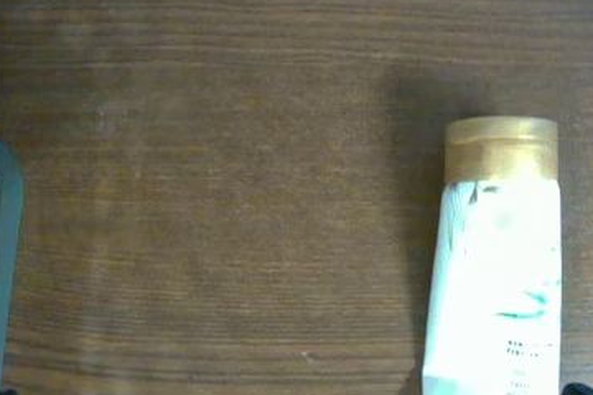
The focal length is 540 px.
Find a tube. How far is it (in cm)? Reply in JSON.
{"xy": [493, 339], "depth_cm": 23.8}
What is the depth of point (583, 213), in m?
0.265
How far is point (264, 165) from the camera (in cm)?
27.5
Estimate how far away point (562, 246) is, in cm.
26.3
